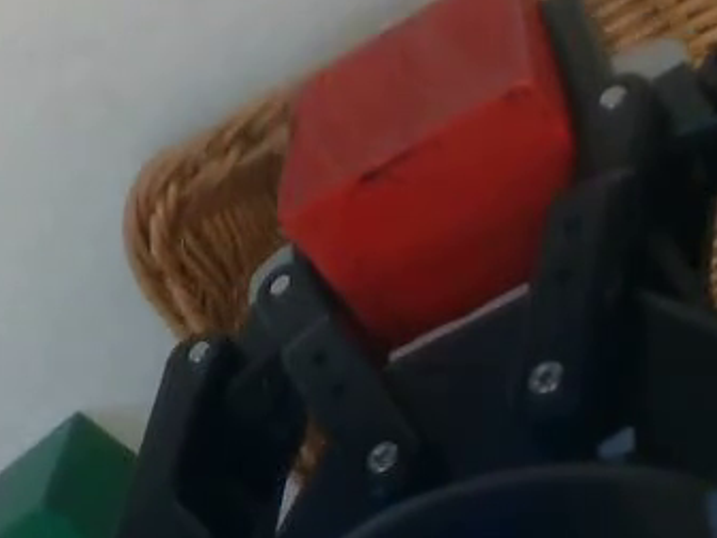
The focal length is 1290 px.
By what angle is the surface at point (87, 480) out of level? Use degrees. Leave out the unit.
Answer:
90
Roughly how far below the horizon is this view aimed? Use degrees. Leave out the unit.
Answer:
56
